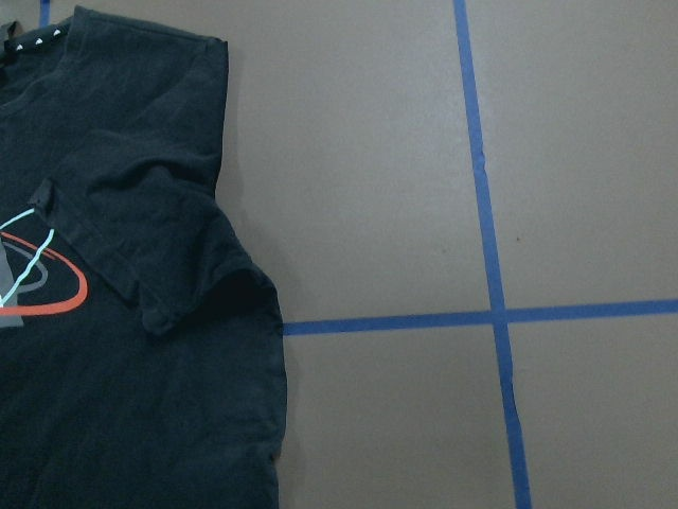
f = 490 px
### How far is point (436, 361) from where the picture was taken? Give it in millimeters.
318 millimeters

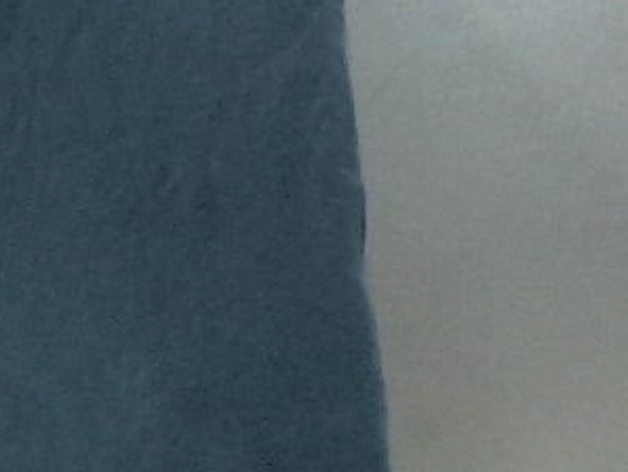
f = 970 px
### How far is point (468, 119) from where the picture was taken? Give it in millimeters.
356 millimeters

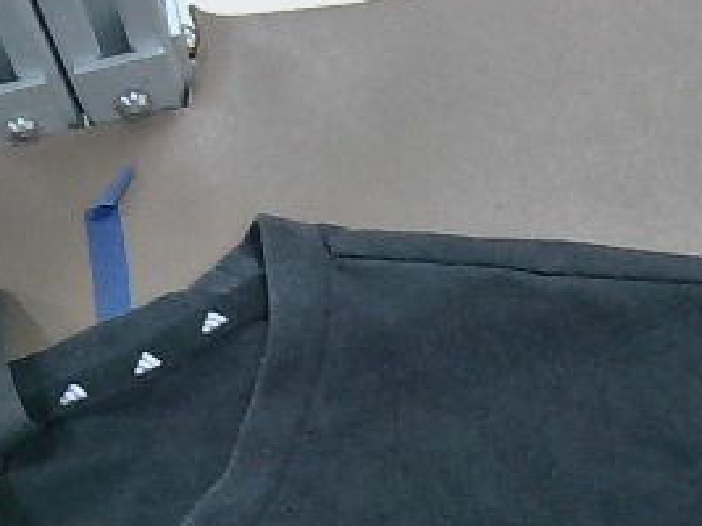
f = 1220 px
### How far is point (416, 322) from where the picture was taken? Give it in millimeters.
299 millimeters

